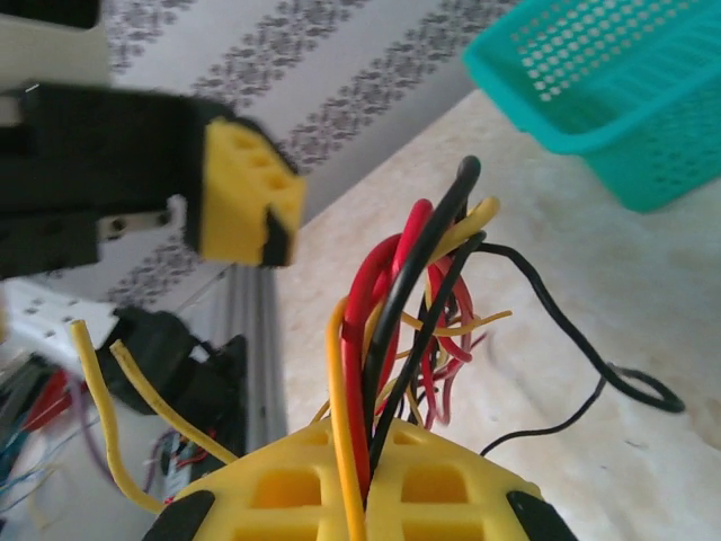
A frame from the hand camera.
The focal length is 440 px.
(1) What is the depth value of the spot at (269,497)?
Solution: I'd say 7.0 cm.
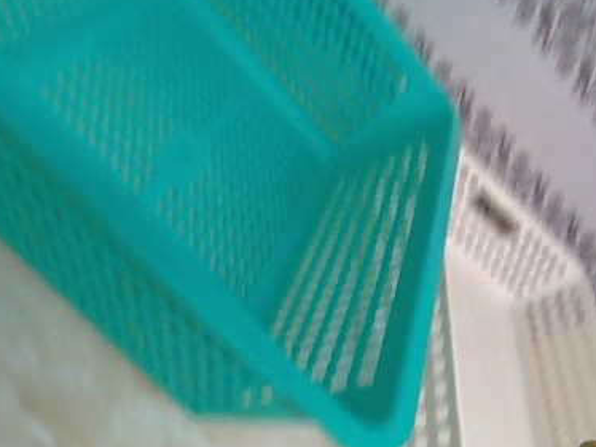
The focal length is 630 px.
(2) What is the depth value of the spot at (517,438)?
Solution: I'd say 54.2 cm.
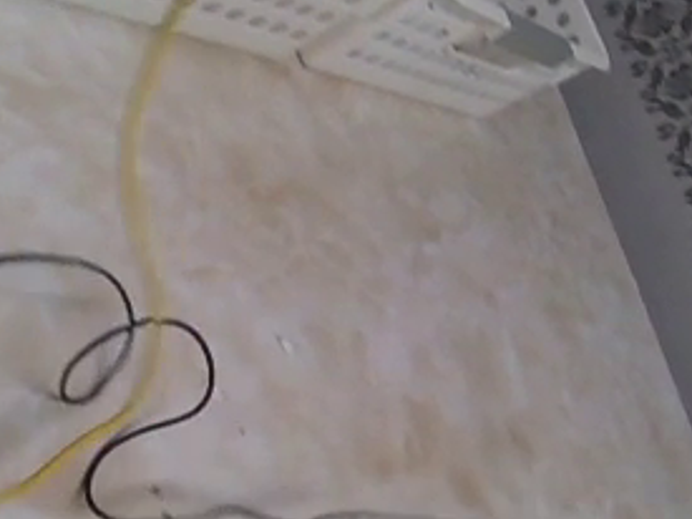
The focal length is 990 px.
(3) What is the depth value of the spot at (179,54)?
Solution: I'd say 41.1 cm.
